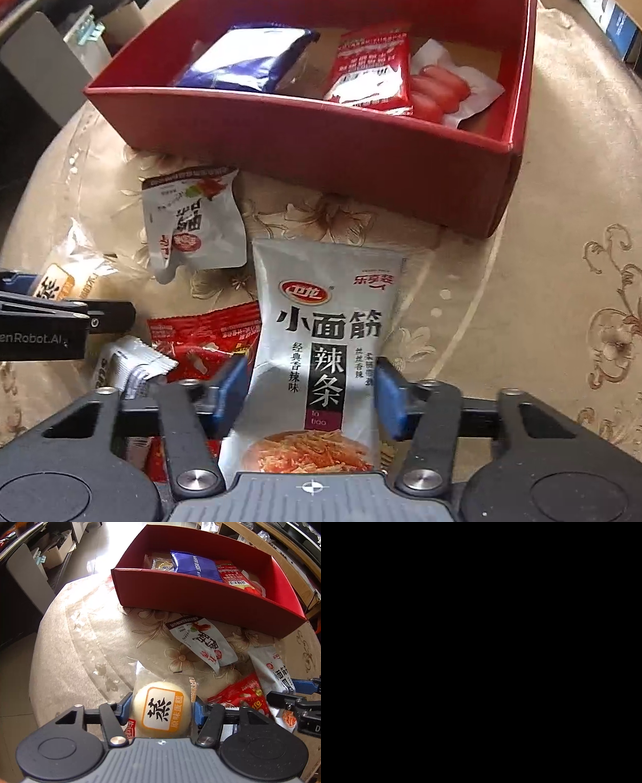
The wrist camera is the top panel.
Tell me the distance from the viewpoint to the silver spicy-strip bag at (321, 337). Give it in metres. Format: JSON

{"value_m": 0.139}

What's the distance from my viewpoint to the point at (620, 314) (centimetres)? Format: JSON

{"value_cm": 15.1}

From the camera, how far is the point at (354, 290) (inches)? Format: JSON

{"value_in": 6.4}

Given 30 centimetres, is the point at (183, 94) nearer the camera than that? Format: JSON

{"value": true}

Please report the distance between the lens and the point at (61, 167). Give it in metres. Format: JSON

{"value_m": 0.300}

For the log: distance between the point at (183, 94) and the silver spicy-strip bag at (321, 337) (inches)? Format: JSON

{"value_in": 5.6}

